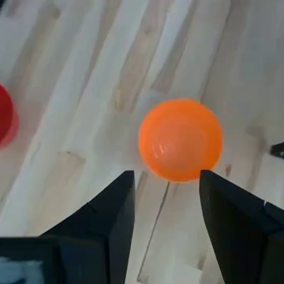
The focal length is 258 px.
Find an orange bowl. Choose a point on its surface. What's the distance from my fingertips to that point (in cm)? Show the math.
Where the fingertips would meet: at (173, 184), depth ≈ 10.9 cm
Orange bowl: at (179, 138), depth ≈ 40.7 cm
Ahead = object depth - fingertip depth = 40.7 - 10.9 = 29.8 cm
Right of the fingertips ≈ 3.9 cm
Down from the fingertips ≈ -2.1 cm
Total distance = sqrt(ahead^2 + right^2 + down^2) = sqrt(29.8^2 + 3.9^2 + (-2.1)^2) = 30.1 cm
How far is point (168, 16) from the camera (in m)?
0.45
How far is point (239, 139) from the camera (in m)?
0.41
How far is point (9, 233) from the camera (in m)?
0.37
